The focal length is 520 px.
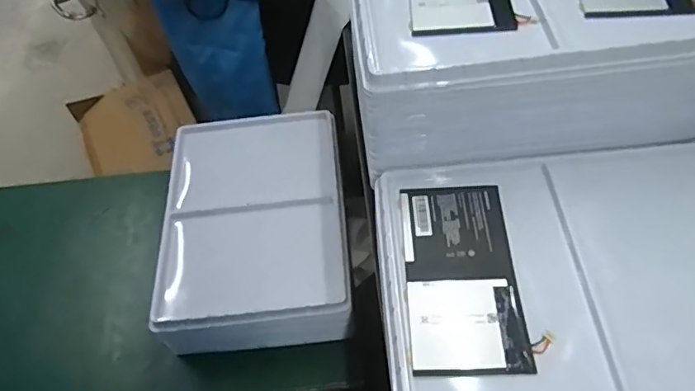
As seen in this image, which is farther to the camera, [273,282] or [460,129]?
[273,282]

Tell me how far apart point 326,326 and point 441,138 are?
0.969ft

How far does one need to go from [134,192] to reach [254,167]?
0.751ft

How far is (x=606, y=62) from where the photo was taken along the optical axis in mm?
427

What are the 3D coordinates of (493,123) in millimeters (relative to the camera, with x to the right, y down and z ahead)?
(134, -67, 479)

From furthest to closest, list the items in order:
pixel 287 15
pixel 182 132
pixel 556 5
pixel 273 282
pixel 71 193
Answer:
pixel 287 15
pixel 71 193
pixel 182 132
pixel 273 282
pixel 556 5

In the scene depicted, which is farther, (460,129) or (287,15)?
(287,15)

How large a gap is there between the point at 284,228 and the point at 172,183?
189mm

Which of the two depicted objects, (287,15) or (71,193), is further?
(287,15)

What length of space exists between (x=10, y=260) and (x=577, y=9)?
885 mm

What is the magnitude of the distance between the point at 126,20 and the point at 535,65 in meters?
1.30

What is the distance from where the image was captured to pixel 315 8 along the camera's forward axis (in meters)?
0.76

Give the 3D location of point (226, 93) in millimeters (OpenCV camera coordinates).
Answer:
(-244, -206, 1050)

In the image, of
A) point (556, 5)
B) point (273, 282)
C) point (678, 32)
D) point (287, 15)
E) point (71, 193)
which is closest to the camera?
point (678, 32)

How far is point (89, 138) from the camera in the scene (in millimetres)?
1381

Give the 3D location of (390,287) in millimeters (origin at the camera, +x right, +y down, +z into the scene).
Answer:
(36, 77, 436)

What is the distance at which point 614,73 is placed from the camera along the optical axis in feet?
1.43

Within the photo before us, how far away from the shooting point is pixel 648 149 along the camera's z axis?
0.49m

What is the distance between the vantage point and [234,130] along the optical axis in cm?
80.4

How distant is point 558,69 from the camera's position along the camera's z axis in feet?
1.42

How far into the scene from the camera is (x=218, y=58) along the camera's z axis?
1008mm

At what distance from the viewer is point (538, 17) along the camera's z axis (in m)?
0.46

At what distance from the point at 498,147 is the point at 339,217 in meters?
0.26
